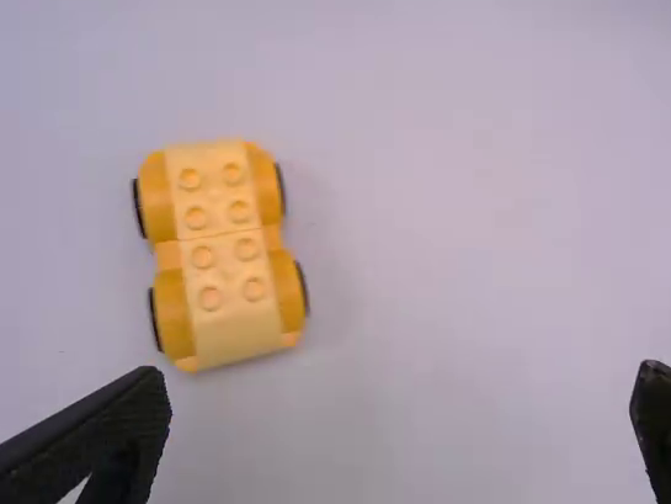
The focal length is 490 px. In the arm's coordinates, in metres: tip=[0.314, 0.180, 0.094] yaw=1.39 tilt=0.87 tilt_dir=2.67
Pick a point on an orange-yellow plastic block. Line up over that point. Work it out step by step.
Orange-yellow plastic block: pixel (228, 295)
Going straight down, the gripper lands at: (303, 397)
Offset right in the image ≈ -0.036 m
Offset up in the image ≈ 0.036 m
Image right, in the arm's axes = (cos(yaw), sin(yaw)) = (cos(1.39), sin(1.39)) = (0.180, 0.984)
Image up, in the arm's axes = (-sin(yaw), cos(yaw)) = (-0.984, 0.180)
Move = offset right × image right + offset up × image up = -0.036 × (0.180, 0.984) + 0.036 × (-0.984, 0.180) = (-0.042, -0.029) m
Goal = tip + move = (0.314, 0.180) + (-0.042, -0.029) = (0.272, 0.151) m
Distance to move = √((-0.042)² + (-0.029)²) = 0.051 m
Lined up already (within 0.02 m)? 0.051 ≥ 0.02, so no
